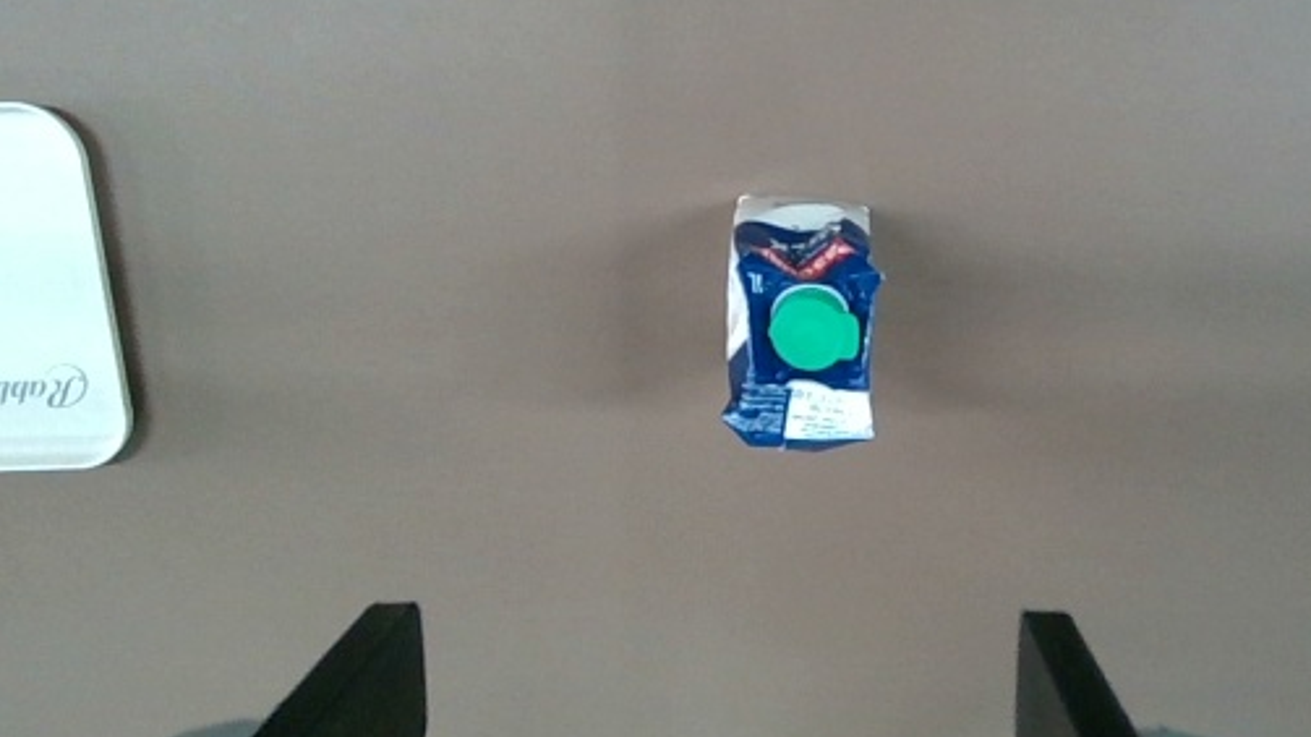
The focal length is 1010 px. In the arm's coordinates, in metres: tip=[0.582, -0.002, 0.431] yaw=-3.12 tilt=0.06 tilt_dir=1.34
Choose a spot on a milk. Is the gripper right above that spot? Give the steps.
Milk: pixel (797, 322)
Spot straight below the gripper: (774, 311)
Error right in the image ≈ 0.010 m
Error up in the image ≈ -0.004 m
Image right, in the arm's axes = (cos(yaw), sin(yaw)) = (cos(-3.12), sin(-3.12)) = (-1.000, -0.022)
Image up, in the arm's axes = (-sin(yaw), cos(yaw)) = (0.022, -1.000)
Move = error right × image right + error up × image up = 0.010 × (-1.000, -0.022) + (-0.004) × (0.022, -1.000) = (-0.010, 0.004) m
New position = tip + move = (0.582, -0.002) + (-0.010, 0.004) = (0.572, 0.002) m
Distance to move = √((-0.010)² + 0.004²) = 0.011 m
Lined up (within 0.02 m)? 0.011 < 0.02, so yes
